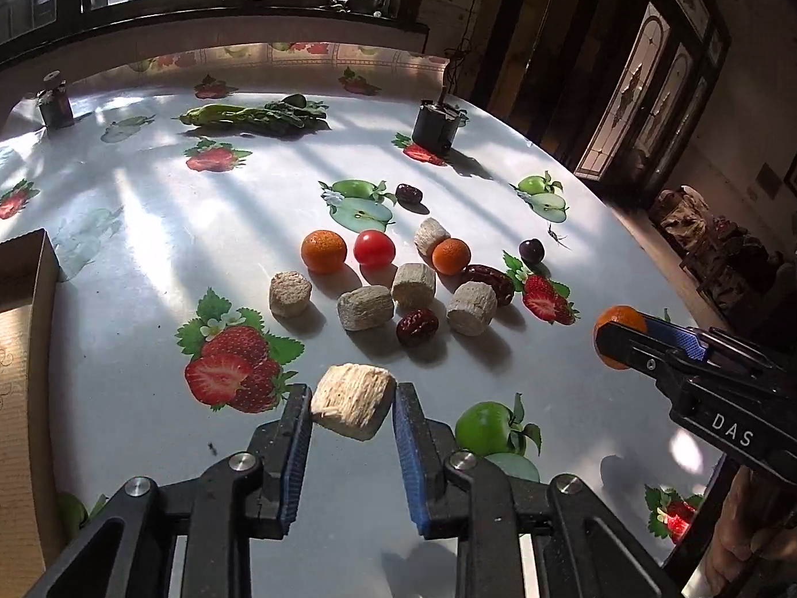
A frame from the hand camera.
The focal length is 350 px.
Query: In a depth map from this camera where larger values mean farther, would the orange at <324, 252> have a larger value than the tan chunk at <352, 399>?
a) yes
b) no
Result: a)
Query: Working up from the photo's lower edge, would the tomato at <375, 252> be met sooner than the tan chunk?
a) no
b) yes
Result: a)
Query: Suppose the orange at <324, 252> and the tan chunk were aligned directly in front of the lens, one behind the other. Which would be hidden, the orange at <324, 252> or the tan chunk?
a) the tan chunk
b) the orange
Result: b)
